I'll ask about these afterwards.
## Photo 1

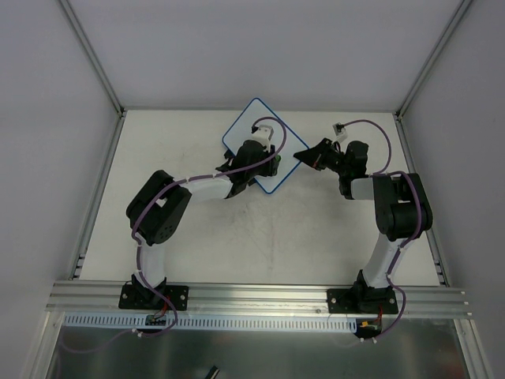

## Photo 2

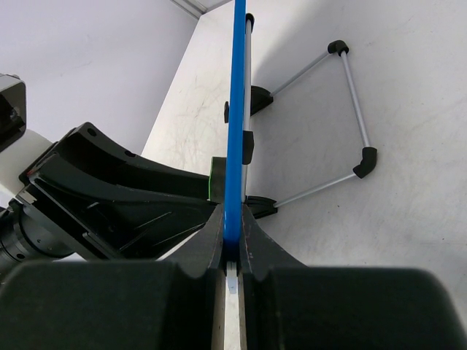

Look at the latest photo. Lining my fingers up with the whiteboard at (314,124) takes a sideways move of 0.082 meters right.
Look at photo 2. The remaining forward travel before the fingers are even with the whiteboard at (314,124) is 0.145 meters.
